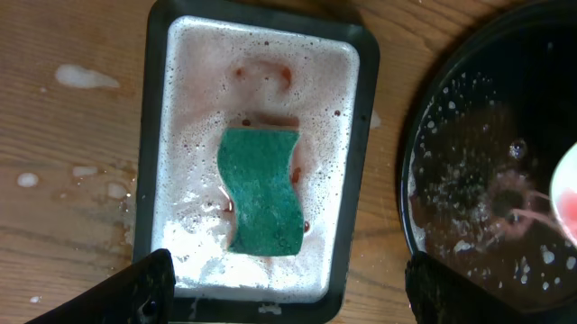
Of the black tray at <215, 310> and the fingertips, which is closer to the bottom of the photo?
The black tray at <215, 310> is closer to the bottom edge than the fingertips.
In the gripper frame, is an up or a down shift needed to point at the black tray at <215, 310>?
Go down.
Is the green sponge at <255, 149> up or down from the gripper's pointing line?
It's down in the gripper's frame.
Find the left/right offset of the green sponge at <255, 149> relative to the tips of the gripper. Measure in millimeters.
Just about 30 millimeters left.
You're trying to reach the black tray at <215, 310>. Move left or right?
I'd say left.
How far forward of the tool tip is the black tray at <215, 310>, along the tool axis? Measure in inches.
Estimated 4.4 inches.
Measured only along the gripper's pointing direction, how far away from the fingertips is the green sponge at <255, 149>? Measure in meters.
The green sponge at <255, 149> is 0.159 meters ahead.
